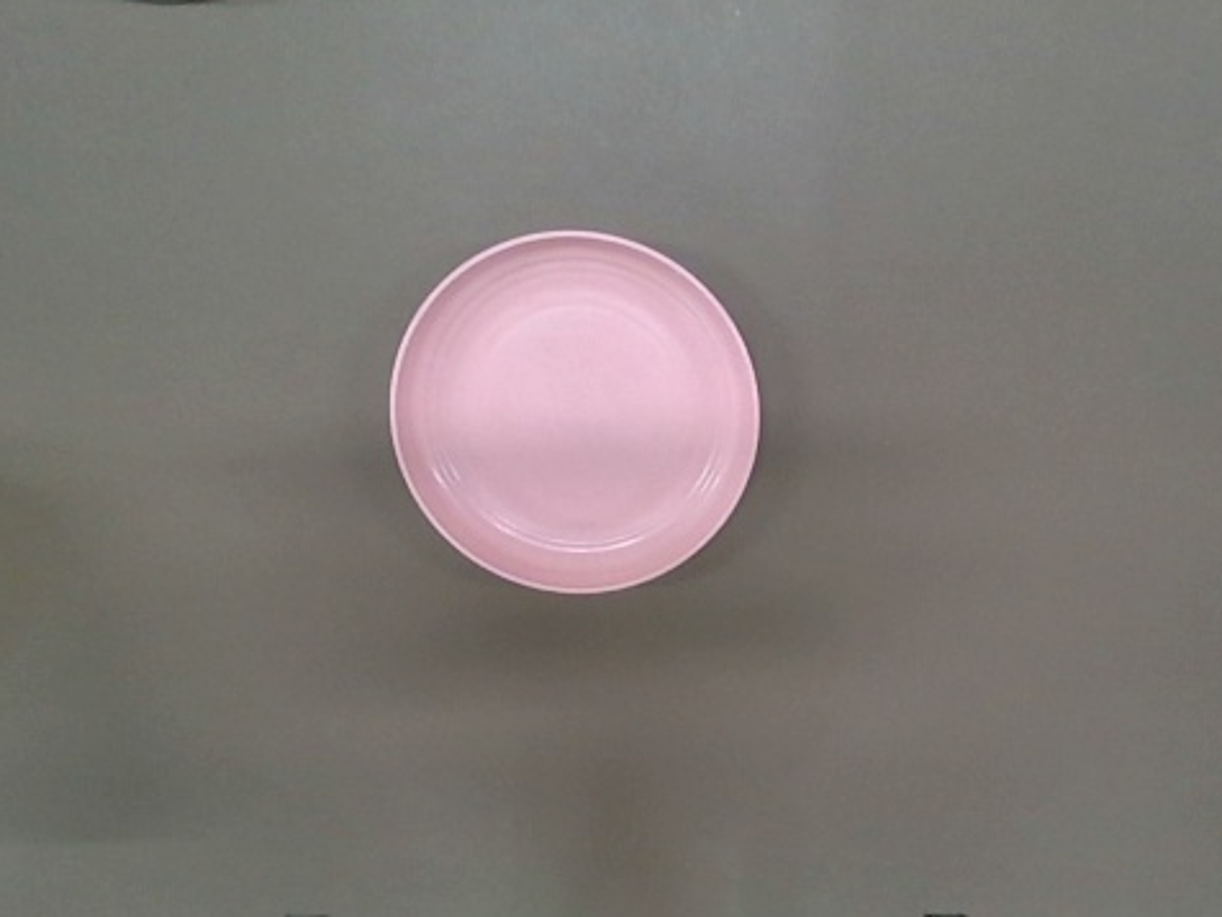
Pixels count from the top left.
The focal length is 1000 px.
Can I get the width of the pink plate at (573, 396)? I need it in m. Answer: Close to 0.197 m.
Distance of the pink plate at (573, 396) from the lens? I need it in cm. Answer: Approximately 55.5 cm.
